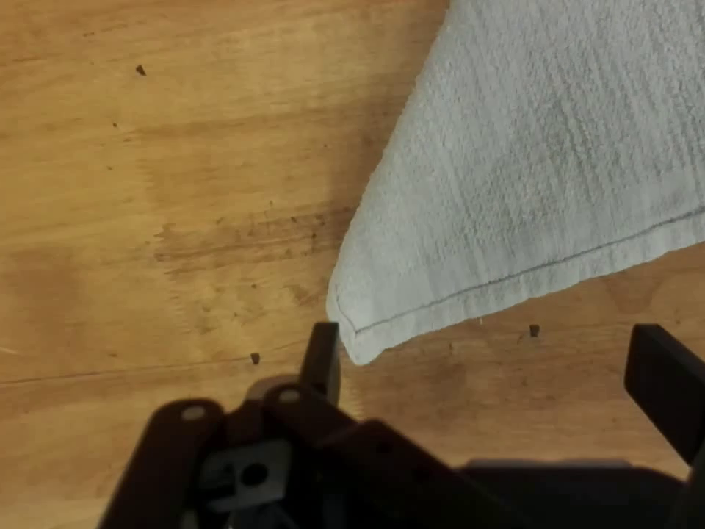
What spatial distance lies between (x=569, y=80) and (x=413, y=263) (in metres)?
0.097

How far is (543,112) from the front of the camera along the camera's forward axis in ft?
0.709

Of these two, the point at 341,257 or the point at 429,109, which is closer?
the point at 429,109

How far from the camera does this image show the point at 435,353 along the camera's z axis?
0.860ft

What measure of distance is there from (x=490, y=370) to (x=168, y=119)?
0.189 metres

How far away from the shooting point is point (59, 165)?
25.7cm

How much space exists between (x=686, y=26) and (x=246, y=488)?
0.723 ft

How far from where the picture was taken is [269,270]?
0.856 ft

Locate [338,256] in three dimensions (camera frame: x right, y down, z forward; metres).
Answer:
(-0.006, -0.003, 0.241)

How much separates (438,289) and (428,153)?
0.063 metres

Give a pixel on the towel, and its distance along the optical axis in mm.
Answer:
[609, 140], 213 mm

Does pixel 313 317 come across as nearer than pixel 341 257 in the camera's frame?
No

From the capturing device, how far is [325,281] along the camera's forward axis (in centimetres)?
25.9

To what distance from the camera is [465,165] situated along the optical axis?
0.727 ft

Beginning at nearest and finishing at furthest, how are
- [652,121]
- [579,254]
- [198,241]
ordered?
[652,121], [579,254], [198,241]

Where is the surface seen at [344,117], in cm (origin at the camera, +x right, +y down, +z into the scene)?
(-0.3, -6.3, 23.3)

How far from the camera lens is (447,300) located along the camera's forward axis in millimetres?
246

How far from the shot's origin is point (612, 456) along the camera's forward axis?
0.877 feet
